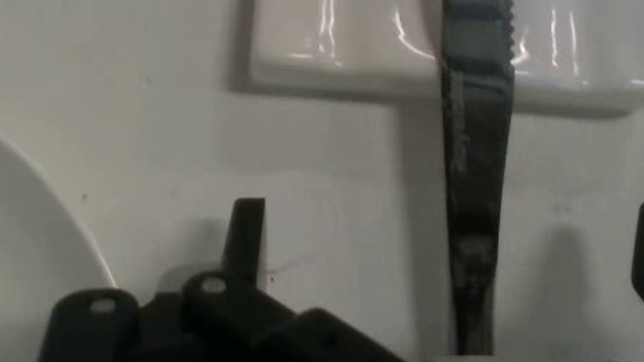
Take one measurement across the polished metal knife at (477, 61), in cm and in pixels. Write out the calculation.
Physical span ≈ 1.6 cm
Endpoints: (442, 61), (511, 61)
Span in pixels = 511 - 442 = 69 px
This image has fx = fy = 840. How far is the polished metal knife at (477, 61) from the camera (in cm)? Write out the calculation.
Depth = focal length × physical span / span in pixels = 840 × 1.6 / 69 = 19.5 cm
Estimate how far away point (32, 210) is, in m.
0.180
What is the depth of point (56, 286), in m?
0.181
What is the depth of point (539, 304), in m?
0.206
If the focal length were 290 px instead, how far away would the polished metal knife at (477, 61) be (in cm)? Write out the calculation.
Depth = focal length × physical span / span in pixels = 290 × 1.6 / 69 = 6.7 cm
